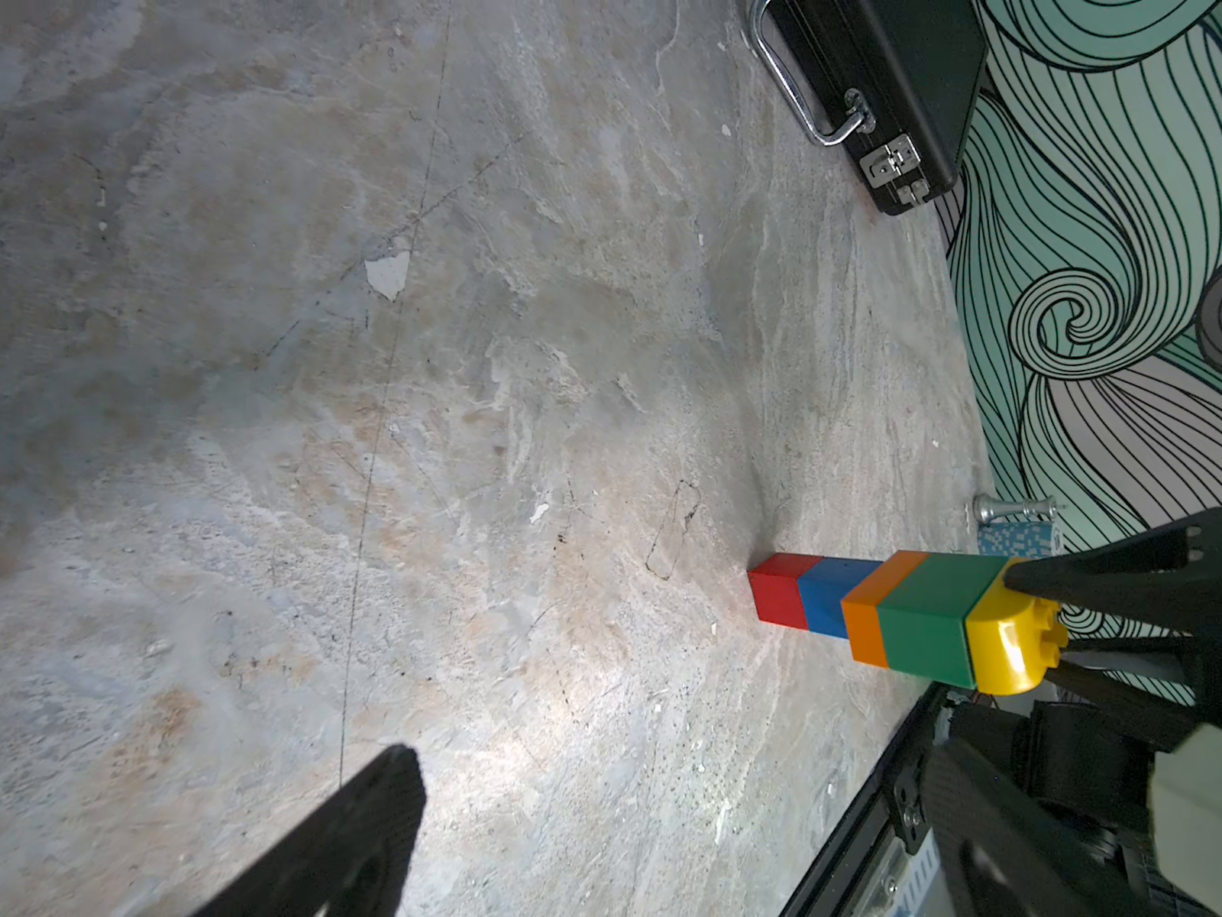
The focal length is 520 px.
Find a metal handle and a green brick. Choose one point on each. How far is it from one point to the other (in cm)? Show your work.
Metal handle: pixel (858, 122), depth ≈ 40.5 cm
Green brick: pixel (924, 613), depth ≈ 23.2 cm
Difference across the image ≈ 31.8 cm
Depth difference = 40.5 - 23.2 = 17.3 cm
Total distance = sqrt(difference across the image^2 + depth difference^2) = sqrt(31.8^2 + 17.3^2) = 36.2 cm
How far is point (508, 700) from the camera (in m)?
0.232
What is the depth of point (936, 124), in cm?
41.5
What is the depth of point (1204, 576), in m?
0.171
